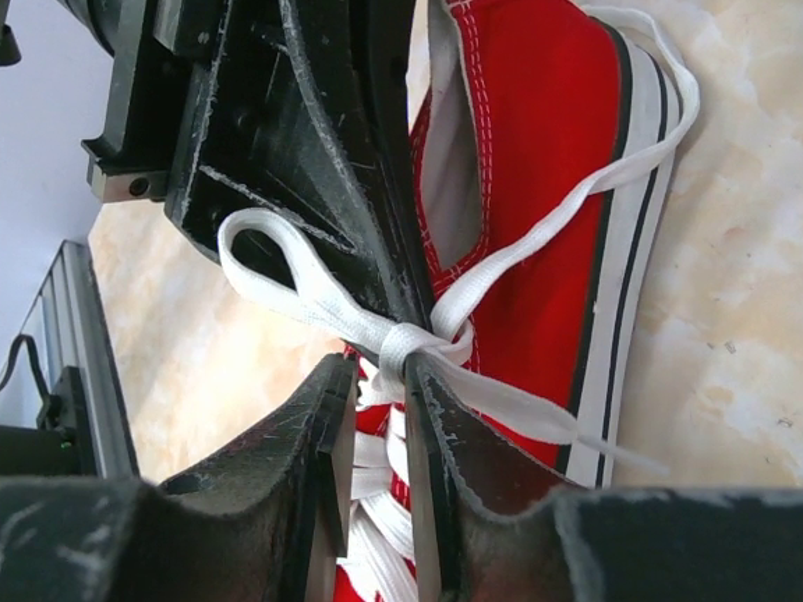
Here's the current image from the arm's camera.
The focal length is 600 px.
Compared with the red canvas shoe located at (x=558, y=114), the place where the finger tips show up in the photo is lower.
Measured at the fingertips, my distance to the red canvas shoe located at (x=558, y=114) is 9 cm.
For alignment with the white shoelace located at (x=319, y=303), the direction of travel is left.
